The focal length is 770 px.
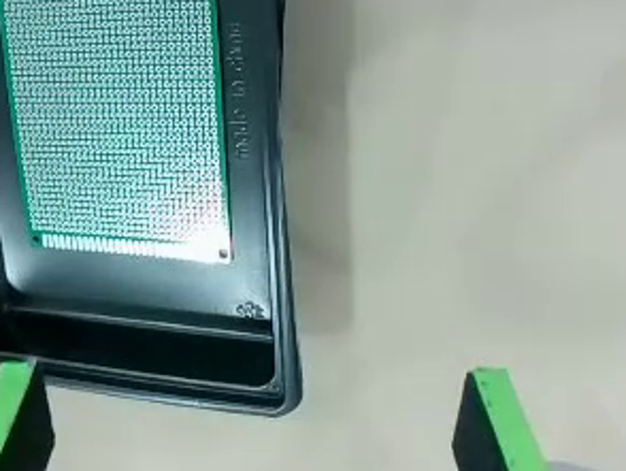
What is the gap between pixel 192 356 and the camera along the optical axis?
257 mm

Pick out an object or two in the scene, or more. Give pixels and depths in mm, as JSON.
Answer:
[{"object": "board", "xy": [118, 77], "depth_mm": 241}]

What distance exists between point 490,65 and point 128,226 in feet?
0.440

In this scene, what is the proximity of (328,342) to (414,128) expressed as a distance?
81mm

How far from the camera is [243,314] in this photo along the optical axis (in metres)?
0.266

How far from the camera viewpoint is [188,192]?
252 millimetres

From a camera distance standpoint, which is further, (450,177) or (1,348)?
(1,348)

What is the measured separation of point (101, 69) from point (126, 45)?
0.013m

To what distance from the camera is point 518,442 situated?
11.5 cm

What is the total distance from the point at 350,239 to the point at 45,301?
0.122 meters

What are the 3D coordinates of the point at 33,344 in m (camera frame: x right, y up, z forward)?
(-0.102, -0.041, 0.266)

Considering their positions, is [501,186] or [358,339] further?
[358,339]

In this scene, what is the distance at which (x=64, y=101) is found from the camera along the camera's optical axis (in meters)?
0.247

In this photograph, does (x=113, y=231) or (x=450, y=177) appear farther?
(x=113, y=231)

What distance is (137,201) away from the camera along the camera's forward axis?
257mm

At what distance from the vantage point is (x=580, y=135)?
8.67 inches

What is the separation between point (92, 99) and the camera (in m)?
0.245

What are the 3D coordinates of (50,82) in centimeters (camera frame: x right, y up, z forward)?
(-9.0, 5.2, 24.6)
